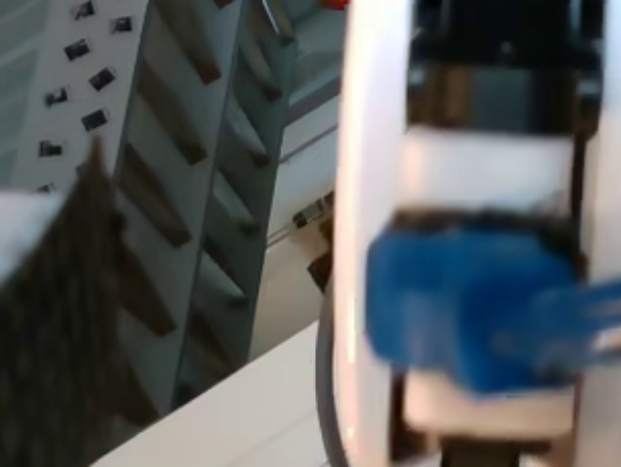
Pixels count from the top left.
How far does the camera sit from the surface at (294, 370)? 61.2 inches
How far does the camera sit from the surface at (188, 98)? 145.2 inches
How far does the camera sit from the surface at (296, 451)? 59.5 inches
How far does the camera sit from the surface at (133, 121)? 128.8 inches
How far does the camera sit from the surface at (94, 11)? 131.6 inches
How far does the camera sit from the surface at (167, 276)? 141.8 inches
